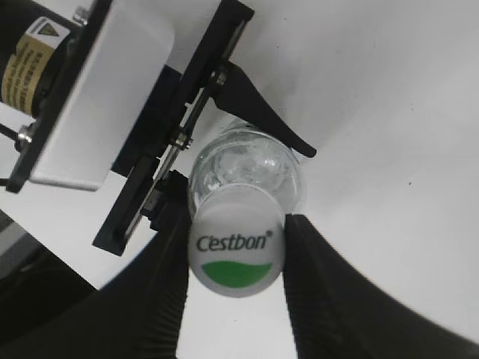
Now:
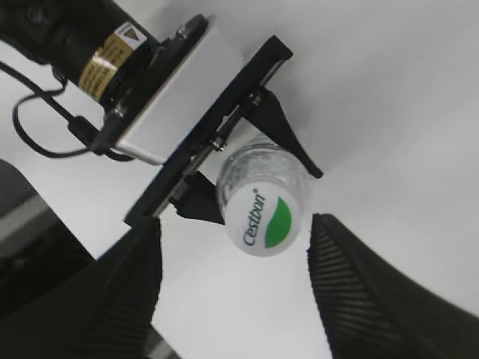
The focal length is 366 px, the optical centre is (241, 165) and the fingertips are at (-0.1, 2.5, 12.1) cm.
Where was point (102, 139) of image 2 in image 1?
[13, 175]
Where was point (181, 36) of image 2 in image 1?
[80, 21]
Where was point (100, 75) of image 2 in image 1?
[22, 88]
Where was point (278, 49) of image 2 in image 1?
[235, 10]
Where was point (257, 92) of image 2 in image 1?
[219, 68]
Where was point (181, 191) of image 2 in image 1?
[154, 199]
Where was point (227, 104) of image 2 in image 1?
[187, 89]
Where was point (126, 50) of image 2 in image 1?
[44, 51]
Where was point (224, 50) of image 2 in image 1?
[142, 31]
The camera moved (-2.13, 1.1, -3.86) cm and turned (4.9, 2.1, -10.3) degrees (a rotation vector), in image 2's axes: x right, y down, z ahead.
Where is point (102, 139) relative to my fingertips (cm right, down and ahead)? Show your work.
Match in image 1: (13, 175)
Lens distortion: small
Without the rotation = (13, 175) rotated by (-4.9, -2.1, 10.3) degrees = (-7, 164)
Shift in x = -7 − 102 = -109 px
Pixels from centre = -7 − 241 = -248 px
Depth = (focal length × move right − pixels from centre × move ahead) / shift = (366 × (-2.13) − (-248) × (-3.86)) / (-109) = (-779.58 − 957.28) / (-109) = -1736.86 / (-109) = 15.9 cm
Right of the camera = (x − centre x) × depth / focal length = (102 − 241) × 15.9 / 366 = -6.0 cm
Down from the camera = (y − centre y) × depth / focal length = (139 − 165) × 15.9 / 366 = -1.1 cm
From the fingertips = (right, down, depth) − fingertips = (-6.0, -1.1, 15.9) − (-0.1, 2.5, 12.1) = (-5.9, -3.6, 3.8) cm
Would the fingertips close on that exact spot? no
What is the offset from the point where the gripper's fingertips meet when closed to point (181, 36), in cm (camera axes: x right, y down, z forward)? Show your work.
Match in image 1: (80, 21)
Lens distortion: small
Without the rotation = (80, 21) rotated by (-4.9, -2.1, 10.3) degrees = (95, 27)
Shift in x = 95 − 181 = -86 px
Pixels from centre = 95 − 241 = -146 px
Depth = (focal length × move right − pixels from centre × move ahead) / shift = (366 × (-2.13) − (-146) × (-3.86)) / (-86) = (-779.58 − 563.56) / (-86) = -1343.14 / (-86) = 15.6 cm
Right of the camera = (x − centre x) × depth / focal length = (181 − 241) × 15.6 / 366 = -2.6 cm
Down from the camera = (y − centre y) × depth / focal length = (36 − 165) × 15.6 / 366 = -5.5 cm
From the fingertips = (right, down, depth) − fingertips = (-2.6, -5.5, 15.6) − (-0.1, 2.5, 12.1) = (-2.5, -8.0, 3.5) cm
Would the fingertips close on that exact spot? no
